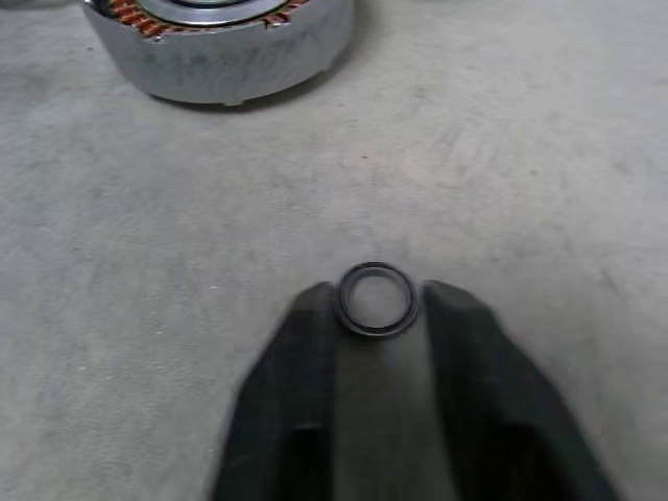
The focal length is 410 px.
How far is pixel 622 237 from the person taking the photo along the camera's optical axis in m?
0.108

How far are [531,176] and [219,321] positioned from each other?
95 millimetres

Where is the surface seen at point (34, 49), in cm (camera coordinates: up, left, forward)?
(7.6, 11.1, 15.3)

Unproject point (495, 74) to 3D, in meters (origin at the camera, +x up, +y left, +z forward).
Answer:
(0.060, -0.056, 0.139)

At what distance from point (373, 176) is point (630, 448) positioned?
0.280 feet

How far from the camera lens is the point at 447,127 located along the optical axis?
0.418 feet

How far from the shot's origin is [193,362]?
93 millimetres

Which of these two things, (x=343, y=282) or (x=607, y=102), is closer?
(x=343, y=282)

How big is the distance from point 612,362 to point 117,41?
153 mm

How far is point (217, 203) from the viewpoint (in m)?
0.115

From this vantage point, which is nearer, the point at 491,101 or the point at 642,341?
the point at 642,341

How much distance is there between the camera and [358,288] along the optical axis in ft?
0.331

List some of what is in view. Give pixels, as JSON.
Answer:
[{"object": "small dark ring", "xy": [376, 301]}]

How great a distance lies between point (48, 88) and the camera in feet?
0.467

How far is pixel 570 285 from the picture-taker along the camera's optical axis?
0.332 ft

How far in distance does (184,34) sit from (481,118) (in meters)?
0.091

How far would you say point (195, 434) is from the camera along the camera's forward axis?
85mm

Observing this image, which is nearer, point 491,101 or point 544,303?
point 544,303
